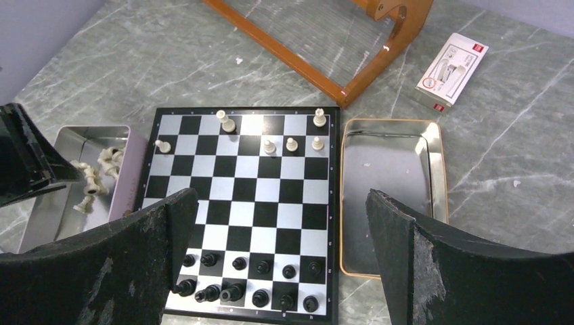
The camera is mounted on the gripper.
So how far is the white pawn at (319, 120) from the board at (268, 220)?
roughly 0.151m
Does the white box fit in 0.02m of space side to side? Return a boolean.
false
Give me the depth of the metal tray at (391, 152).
roughly 0.402m
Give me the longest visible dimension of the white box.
roughly 0.114m
